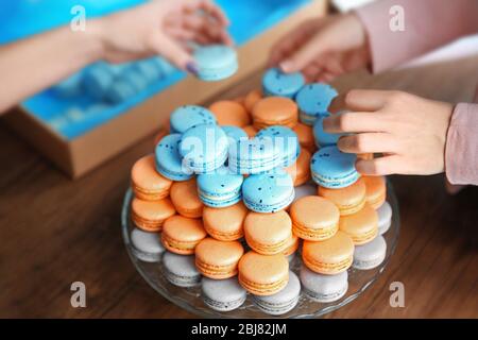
> I want to know how far the glass cake stand at (249, 307) is from the camera. Use meters.
Approximately 0.833 metres.
> What is the Euclidean distance between the blue macaron at (253, 156) and the glass cake stand at (249, 307) (meters)?
~0.131 metres
> Which lies at a shorter distance from the camera: the blue macaron at (253, 156) or point (152, 120)?
Closer: the blue macaron at (253, 156)
> What depth does the camera see the orange macaron at (329, 254) at (meters)?
That's 0.820 metres.
> Depth reading at the stack of macaron at (256, 203) (meters)?
0.826 metres or so.
> Say how much deeper point (34, 176) sits than point (248, 198). Use meters.
About 0.216 metres further away.
